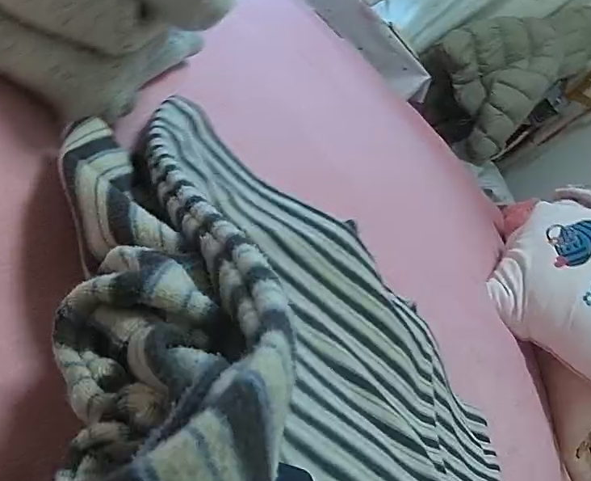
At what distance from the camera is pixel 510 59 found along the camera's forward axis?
1883 mm

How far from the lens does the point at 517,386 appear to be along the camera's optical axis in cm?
69.2

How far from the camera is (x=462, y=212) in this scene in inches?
43.21

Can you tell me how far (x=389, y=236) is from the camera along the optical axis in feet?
1.685

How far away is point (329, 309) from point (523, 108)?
1920mm

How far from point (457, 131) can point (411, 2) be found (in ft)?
2.069

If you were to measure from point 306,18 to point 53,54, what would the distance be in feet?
3.149

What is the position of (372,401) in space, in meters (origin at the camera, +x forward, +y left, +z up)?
(0.277, -0.047, -0.091)

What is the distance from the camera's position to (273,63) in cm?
56.0

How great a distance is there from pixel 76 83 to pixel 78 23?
0.092 ft

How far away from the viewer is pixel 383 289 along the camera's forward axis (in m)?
0.338

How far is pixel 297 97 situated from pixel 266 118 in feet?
0.460

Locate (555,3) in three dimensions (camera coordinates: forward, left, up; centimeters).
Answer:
(192.3, -127.1, 112.0)

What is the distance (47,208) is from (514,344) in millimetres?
863

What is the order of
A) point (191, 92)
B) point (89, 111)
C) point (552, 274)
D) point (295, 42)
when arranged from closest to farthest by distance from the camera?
point (89, 111), point (191, 92), point (295, 42), point (552, 274)

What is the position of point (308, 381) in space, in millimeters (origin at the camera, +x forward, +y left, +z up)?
(238, -7, -68)

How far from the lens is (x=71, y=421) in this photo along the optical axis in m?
0.132

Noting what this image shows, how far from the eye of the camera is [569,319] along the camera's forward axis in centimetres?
78.8

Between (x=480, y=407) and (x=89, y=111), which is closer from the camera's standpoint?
(x=89, y=111)

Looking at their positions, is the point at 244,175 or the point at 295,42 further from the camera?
the point at 295,42

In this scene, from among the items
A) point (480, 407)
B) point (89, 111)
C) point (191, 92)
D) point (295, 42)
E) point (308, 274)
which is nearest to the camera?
point (89, 111)

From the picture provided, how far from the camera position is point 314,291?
29.1 centimetres

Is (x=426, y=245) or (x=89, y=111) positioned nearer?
(x=89, y=111)
